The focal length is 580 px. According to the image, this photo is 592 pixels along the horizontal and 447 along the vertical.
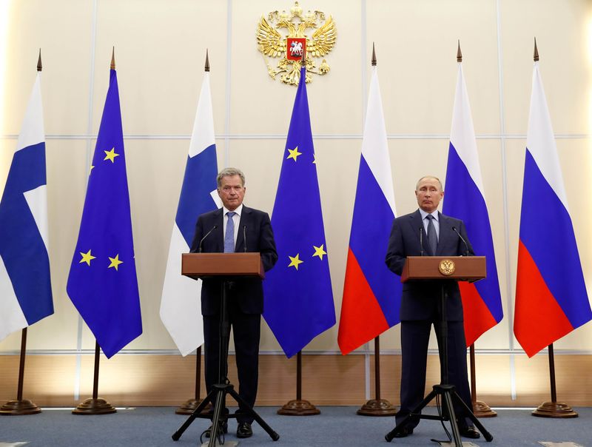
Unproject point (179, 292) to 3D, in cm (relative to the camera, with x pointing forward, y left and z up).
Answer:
(423, 85, -50)

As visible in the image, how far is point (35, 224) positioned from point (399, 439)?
9.70 ft

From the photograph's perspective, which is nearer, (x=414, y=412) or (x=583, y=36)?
(x=414, y=412)

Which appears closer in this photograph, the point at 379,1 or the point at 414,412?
the point at 414,412

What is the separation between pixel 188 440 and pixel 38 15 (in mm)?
3879

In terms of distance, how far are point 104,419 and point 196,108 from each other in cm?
255

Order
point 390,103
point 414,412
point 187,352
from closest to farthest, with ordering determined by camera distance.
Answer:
point 414,412
point 187,352
point 390,103

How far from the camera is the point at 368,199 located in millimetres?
4297

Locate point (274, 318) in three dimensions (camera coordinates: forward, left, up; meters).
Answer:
(4.16, 0.15, -0.68)

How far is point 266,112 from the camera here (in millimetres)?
4902

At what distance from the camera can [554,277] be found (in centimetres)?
407

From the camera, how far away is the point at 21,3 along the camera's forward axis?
503 centimetres

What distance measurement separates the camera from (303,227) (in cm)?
425

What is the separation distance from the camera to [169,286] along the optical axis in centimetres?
423

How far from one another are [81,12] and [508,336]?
176 inches

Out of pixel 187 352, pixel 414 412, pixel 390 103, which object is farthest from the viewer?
pixel 390 103

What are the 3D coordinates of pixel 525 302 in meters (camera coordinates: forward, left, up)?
(4.12, -1.63, -0.56)

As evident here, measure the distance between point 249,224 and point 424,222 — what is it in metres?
0.99

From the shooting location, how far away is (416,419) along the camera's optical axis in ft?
10.3

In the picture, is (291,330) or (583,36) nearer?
(291,330)

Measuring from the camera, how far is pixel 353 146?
4855mm

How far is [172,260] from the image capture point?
426cm

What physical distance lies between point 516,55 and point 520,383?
106 inches
